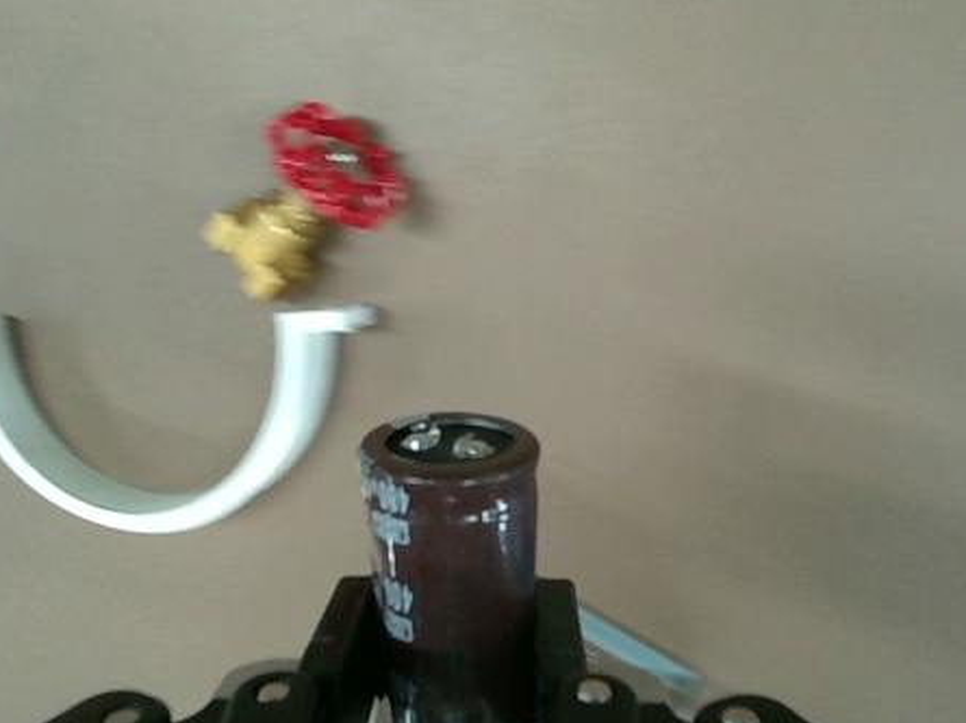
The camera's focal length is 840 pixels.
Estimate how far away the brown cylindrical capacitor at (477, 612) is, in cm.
13.9
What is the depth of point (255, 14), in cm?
32.1
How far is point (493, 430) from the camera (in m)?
0.14
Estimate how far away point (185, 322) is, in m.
0.35
